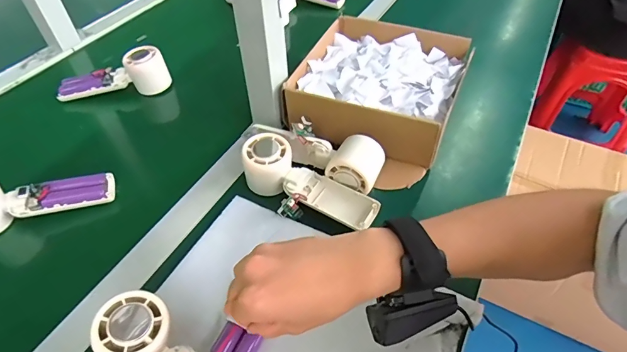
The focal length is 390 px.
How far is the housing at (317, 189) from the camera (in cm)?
44.1
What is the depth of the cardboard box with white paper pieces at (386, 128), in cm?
54.4
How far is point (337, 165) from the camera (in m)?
0.44
